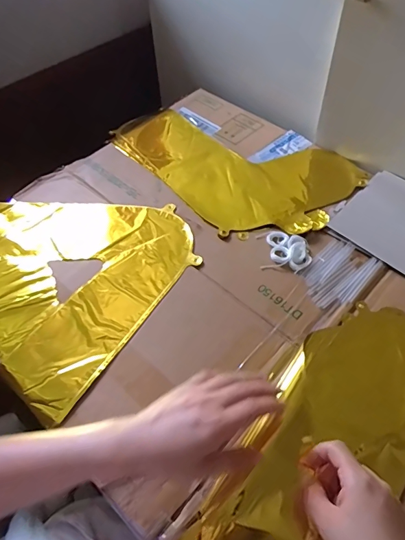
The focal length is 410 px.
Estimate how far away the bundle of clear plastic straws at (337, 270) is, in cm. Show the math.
Edge pixels: (355, 247), (312, 300)
Real size ≈ 8.7 cm
Size in the image = √((355 − 312)² + (300 − 247)²) = 68 px
Depth = focal length × real size / size in the image = 410 × 8.7 / 68 = 52.5 cm
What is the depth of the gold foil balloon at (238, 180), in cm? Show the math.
Edge pixels: (114, 131), (351, 193)
Real size ≈ 39.8 cm
Size in the image = √((351 − 114)² + (193 − 131)²) = 245 px
Depth = focal length × real size / size in the image = 410 × 39.8 / 245 = 66.6 cm
